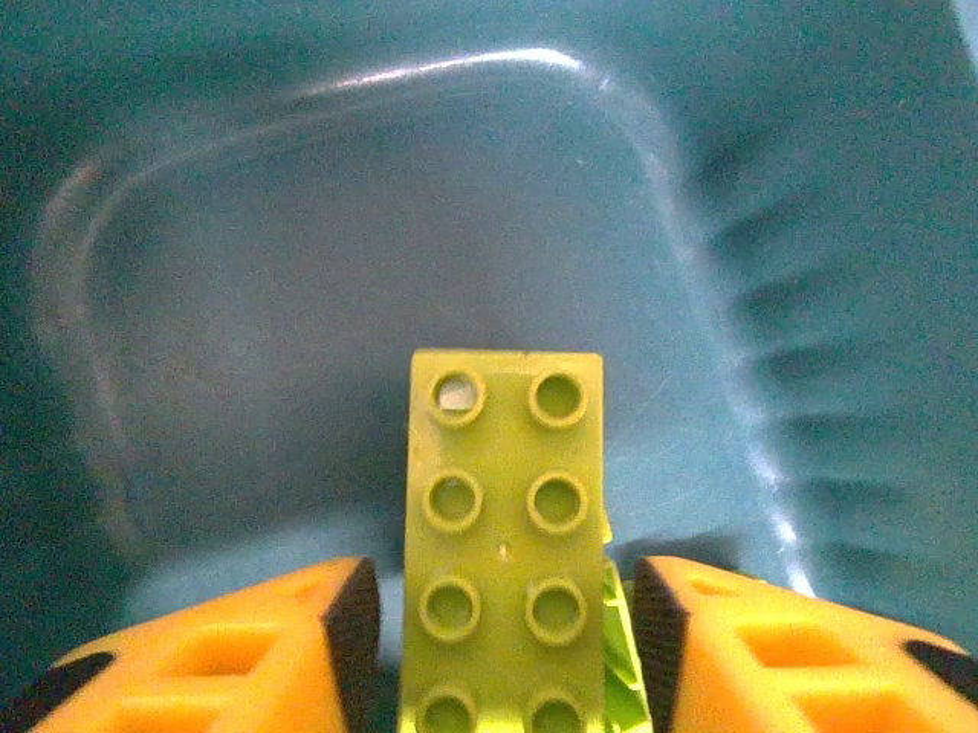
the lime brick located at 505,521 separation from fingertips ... 1.7 centimetres
